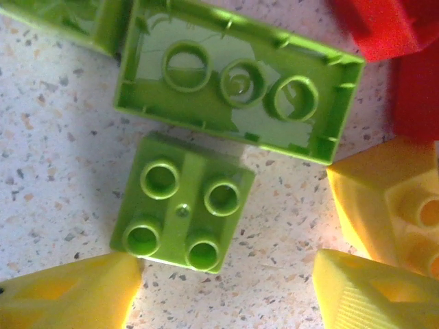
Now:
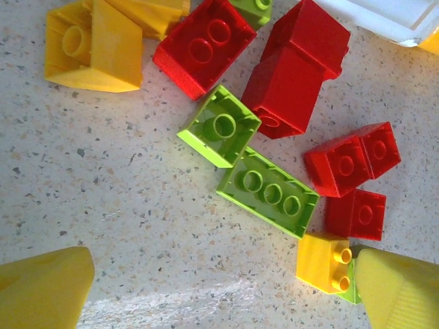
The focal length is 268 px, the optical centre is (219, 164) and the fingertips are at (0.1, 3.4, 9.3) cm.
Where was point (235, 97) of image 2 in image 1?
out of view
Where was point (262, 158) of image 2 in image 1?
[200, 7]
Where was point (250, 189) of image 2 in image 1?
[187, 85]
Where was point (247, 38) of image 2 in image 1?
out of view
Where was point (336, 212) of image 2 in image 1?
[413, 87]
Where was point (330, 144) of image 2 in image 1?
out of view
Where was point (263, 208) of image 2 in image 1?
[230, 118]
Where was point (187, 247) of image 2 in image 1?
[112, 216]
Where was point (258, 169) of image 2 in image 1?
[196, 36]
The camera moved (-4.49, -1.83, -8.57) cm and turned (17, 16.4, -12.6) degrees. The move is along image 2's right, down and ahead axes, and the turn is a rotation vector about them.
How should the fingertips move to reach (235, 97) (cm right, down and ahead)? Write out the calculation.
Match in image 1: out of view, so can't triangulate
Depth: about 14.1 cm
Right of the camera = (x - centre x) * depth / focal length = (235 - 219) * 14.1 / 268 = 0.8 cm
Down from the camera = (y - centre y) * depth / focal length = (97 - 164) * 14.1 / 268 = -3.5 cm
Offset = (right, down, depth) - fingertips = (0.8, -3.5, 14.1) - (0.1, 3.4, 9.3) = (0.7, -6.9, 4.8) cm
Between the fingers? no
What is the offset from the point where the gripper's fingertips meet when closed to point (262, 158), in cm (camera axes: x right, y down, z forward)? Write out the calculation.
Match in image 1: (200, 7)
Lens distortion: small
Without the rotation = (200, 7) rotated by (-17, -16.4, 12.6) degrees = (151, 88)
Disparity in x = 151 - 262 = -111 px
Pixels from centre = 151 - 219 = -68 px
Depth = (focal length * move right - pixels from centre * move ahead) / disparity = (268 * (-4.49) - (-68) * (-8.57)) / (-111) = (-1203.32 - 582.76) / (-111) = -1786.08 / (-111) = 16.1 cm
Right of the camera = (x - centre x) * depth / focal length = (262 - 219) * 16.1 / 268 = 2.6 cm
Down from the camera = (y - centre y) * depth / focal length = (158 - 164) * 16.1 / 268 = -0.4 cm
Offset = (right, down, depth) - fingertips = (2.6, -0.4, 16.1) - (0.1, 3.4, 9.3) = (2.5, -3.8, 6.8) cm
Between the fingers? no
